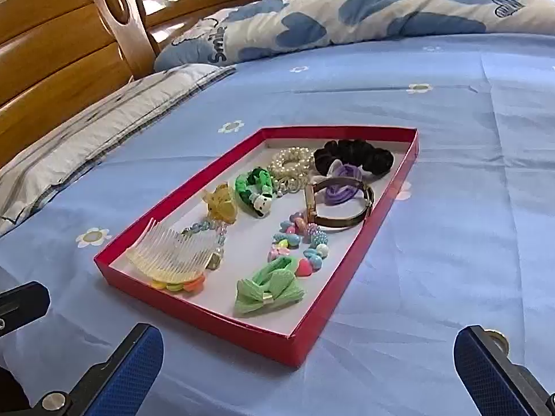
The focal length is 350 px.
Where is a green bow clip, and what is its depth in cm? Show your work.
Position in the image: (271, 287)
Opposite edges: (237, 291), (296, 278)
Size in the image = sqrt((296 - 237)^2 + (291 - 278)^2) = 60 px
True size ≈ 4.0 cm
Depth = focal length * true size / size in the image = 350 * 4.0 / 60 = 23.3 cm
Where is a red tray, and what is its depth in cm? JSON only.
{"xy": [290, 350], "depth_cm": 17.9}
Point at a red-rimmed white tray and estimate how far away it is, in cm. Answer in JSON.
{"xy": [249, 249], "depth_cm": 29.6}
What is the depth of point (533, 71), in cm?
52.9
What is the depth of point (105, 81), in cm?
97.9
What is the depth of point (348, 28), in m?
0.89
